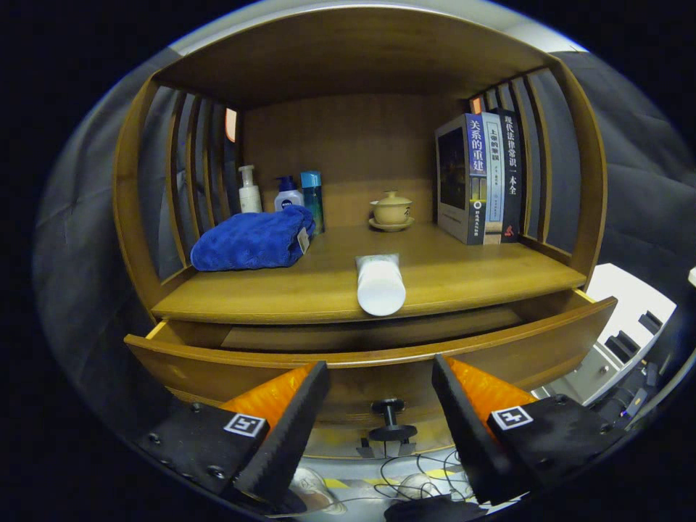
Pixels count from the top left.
Between pixel (360, 251) and pixel (276, 278), which is at greater depth?
Pixel (360, 251)
Which is nearer in depth, pixel (362, 394) or pixel (312, 263)?
Pixel (362, 394)
Which lies at a shorter distance from the camera: pixel (436, 262) or pixel (245, 129)?
Pixel (436, 262)
